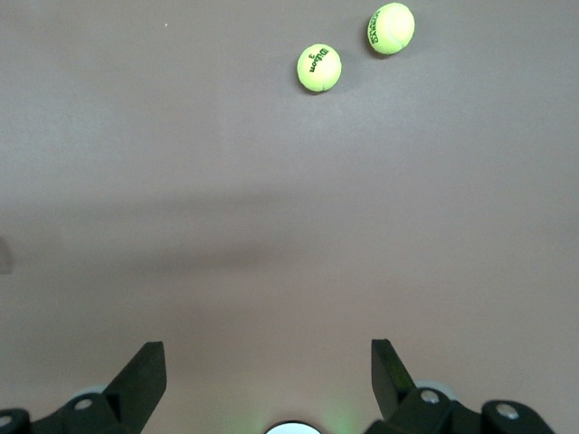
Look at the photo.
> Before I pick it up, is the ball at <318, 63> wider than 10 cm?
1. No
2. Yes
1.
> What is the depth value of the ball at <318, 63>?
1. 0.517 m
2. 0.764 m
1.
